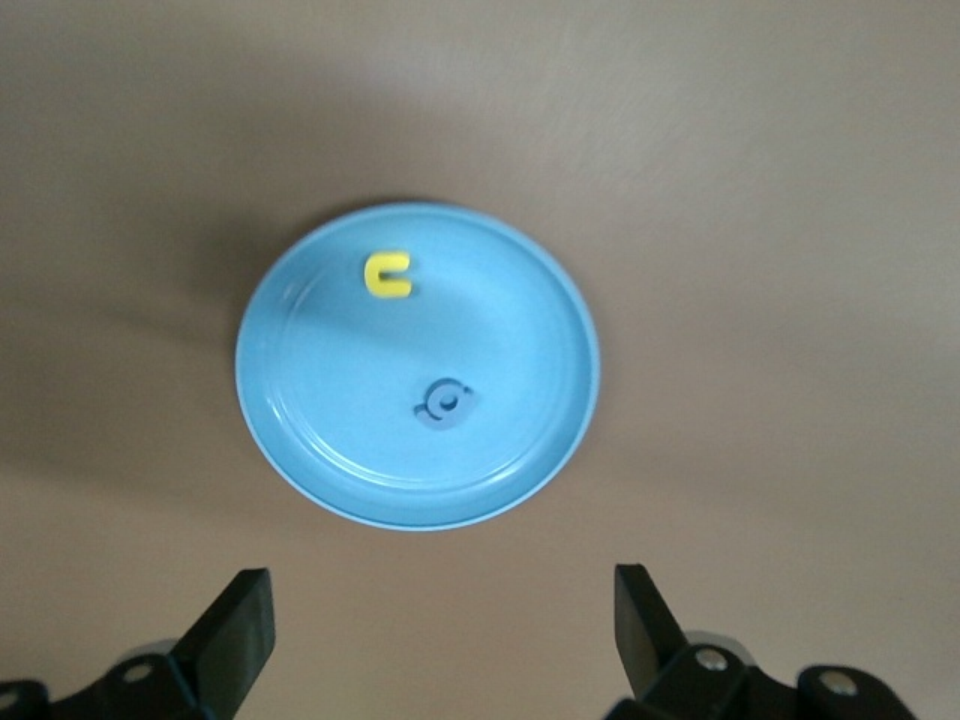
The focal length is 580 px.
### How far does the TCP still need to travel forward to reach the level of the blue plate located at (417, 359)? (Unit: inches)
About 7 inches.

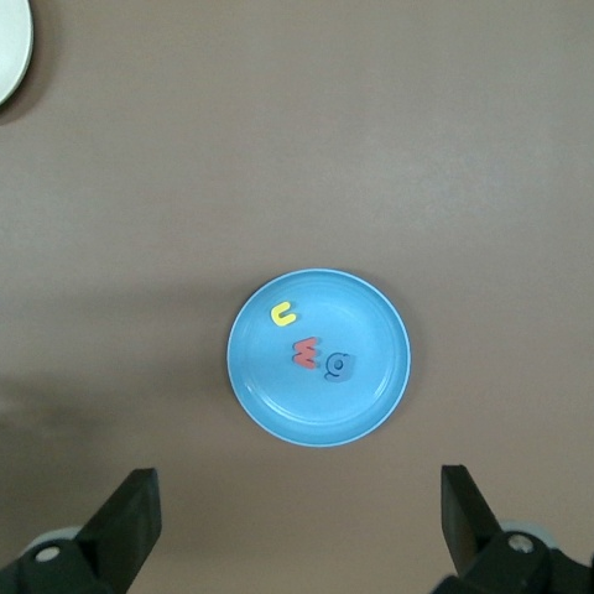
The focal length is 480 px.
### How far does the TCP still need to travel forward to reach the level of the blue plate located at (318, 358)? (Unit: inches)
About 14 inches.

